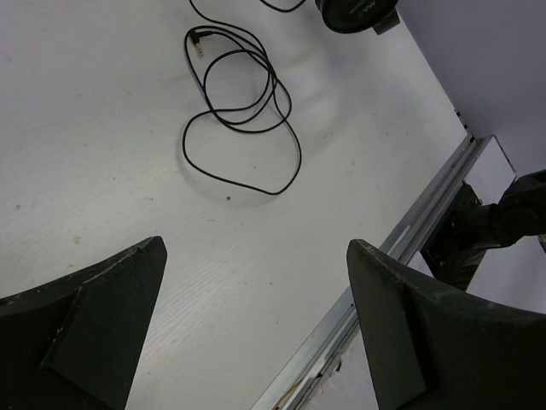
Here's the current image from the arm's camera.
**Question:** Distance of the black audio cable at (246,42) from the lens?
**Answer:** approximately 15.4 inches

